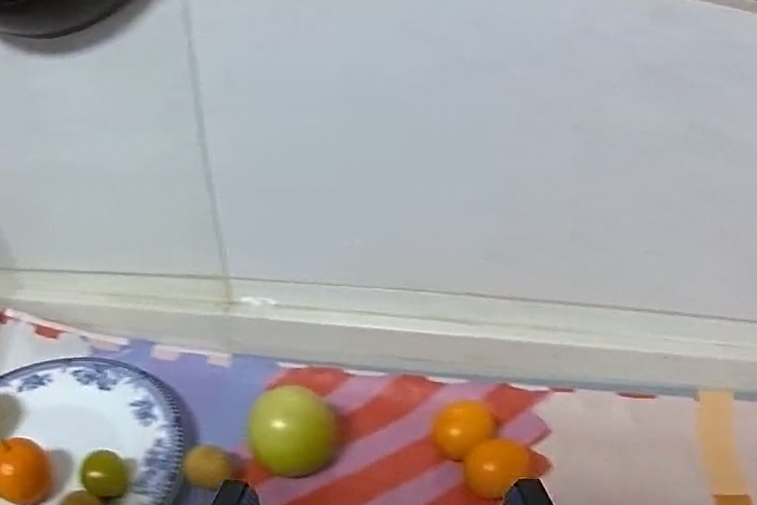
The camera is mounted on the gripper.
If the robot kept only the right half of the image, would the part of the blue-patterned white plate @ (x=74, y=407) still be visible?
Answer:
No
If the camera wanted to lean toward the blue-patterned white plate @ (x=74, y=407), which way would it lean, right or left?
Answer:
Left
